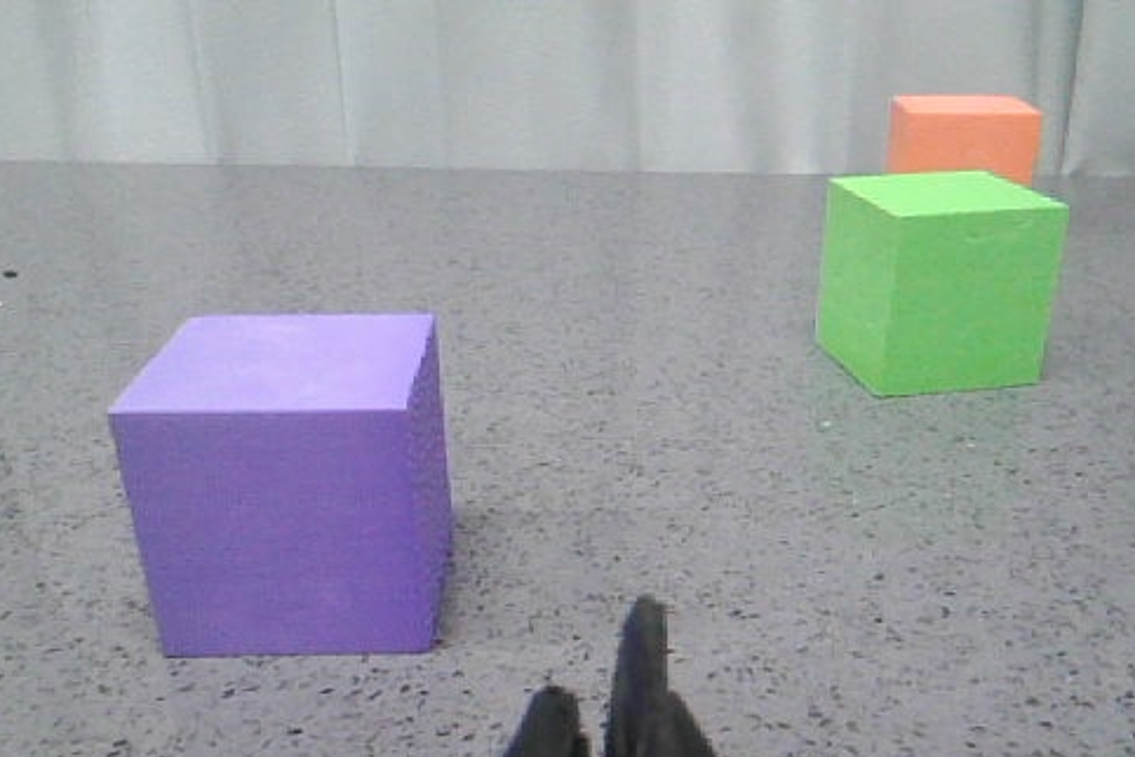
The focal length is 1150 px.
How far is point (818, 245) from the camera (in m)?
0.571
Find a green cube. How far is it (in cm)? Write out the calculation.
Position in the image: (938, 259)
Edge pixels: (821, 283), (1056, 283)
Span in the image = 1056 - 821 = 235 px
Physical span ≈ 8.2 cm
Distance = focal length * physical span / span in the image = 1150 * 8.2 / 235 = 40.1 cm
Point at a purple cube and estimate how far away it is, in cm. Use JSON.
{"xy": [280, 440], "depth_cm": 23.4}
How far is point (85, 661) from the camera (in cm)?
25.6
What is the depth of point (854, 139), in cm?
71.7
